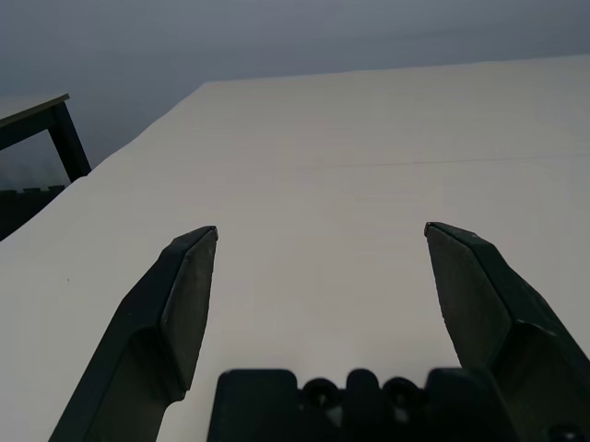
Report the depth value at the spot at column 564, row 278.
Around 255 mm.
How far does the spot at column 339, row 316 sit from the spot at column 400, row 388?
Around 181 mm.
Is the spot at column 400, row 388 or is the spot at column 401, row 314 the farther one from the camera?
The spot at column 401, row 314.
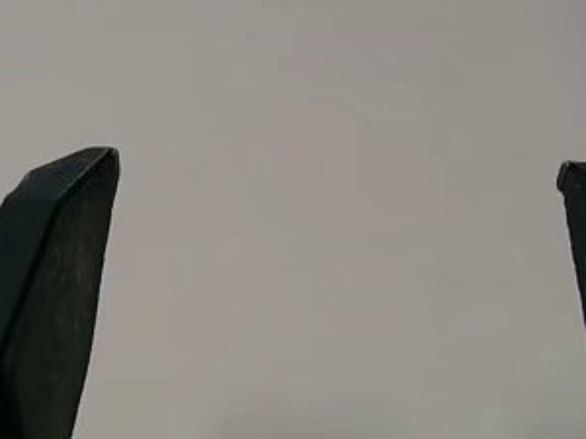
Report the depth value at the spot at column 290, row 278.
Around 275 mm.
How far does the spot at column 290, row 278 sit from the spot at column 264, row 324?
Around 22 mm.
